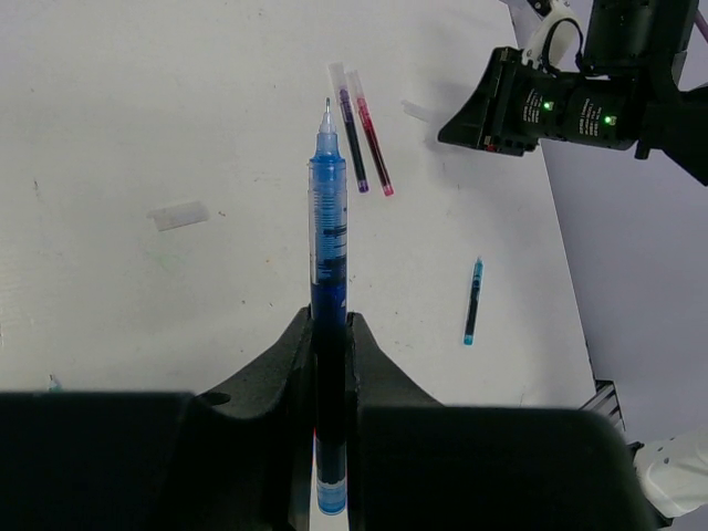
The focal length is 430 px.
Prompt: Give me the depth of the spot at column 537, row 219. I need it in inches. A rough figure will do.
Response: 28

Prompt: Give me the depth of the spot at column 181, row 385. I need it in inches. A rough figure will do.
Response: 13

Prompt: Give me the depth of the spot at column 509, row 319. I need it in inches. A rough figure will do.
Response: 24

Prompt: Give me the depth of the spot at column 149, row 352. I need it in inches. A rough figure will do.
Response: 12

Prompt: Give me the depth of the spot at column 365, row 278. I need it in inches. A rough figure will do.
Response: 18

